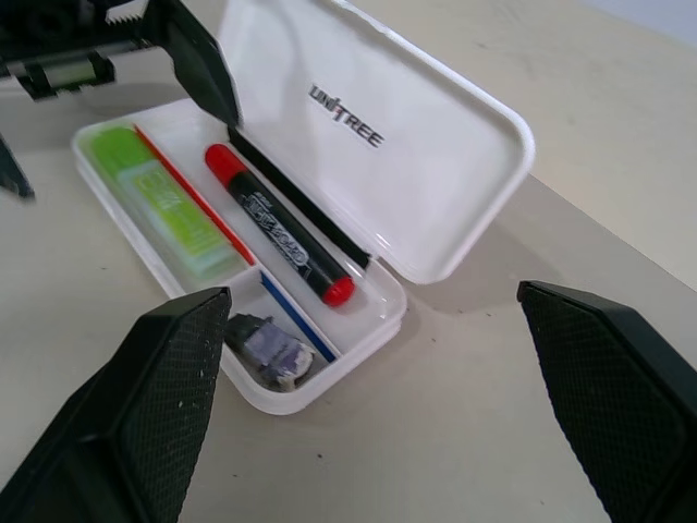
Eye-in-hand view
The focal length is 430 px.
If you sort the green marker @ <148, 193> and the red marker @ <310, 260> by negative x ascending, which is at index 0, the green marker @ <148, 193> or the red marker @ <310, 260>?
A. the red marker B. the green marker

A

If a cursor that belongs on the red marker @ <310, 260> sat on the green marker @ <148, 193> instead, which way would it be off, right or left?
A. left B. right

A

